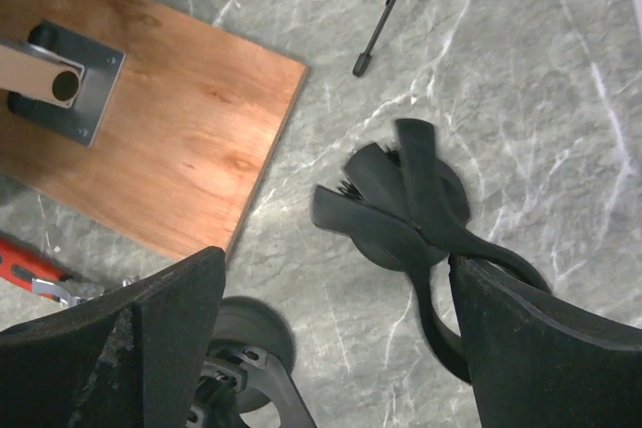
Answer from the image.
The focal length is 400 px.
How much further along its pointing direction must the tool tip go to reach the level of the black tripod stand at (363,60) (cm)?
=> 24 cm
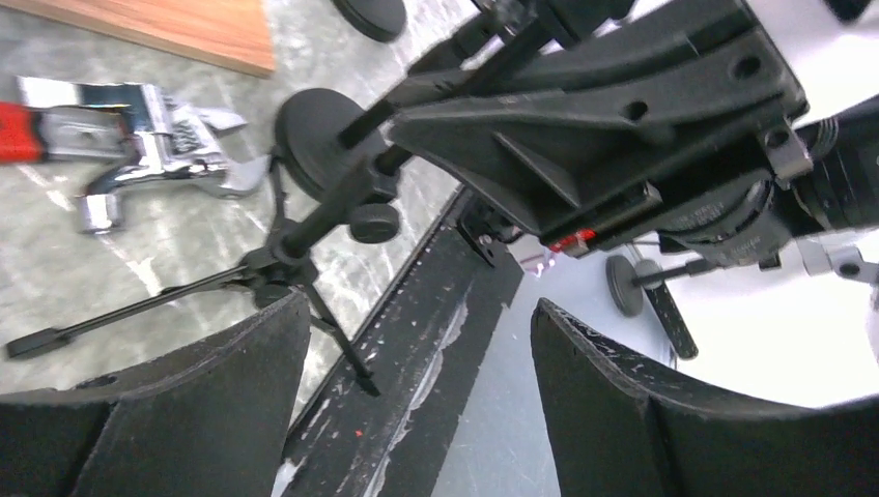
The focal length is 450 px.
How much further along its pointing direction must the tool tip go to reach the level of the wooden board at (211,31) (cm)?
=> 25 cm
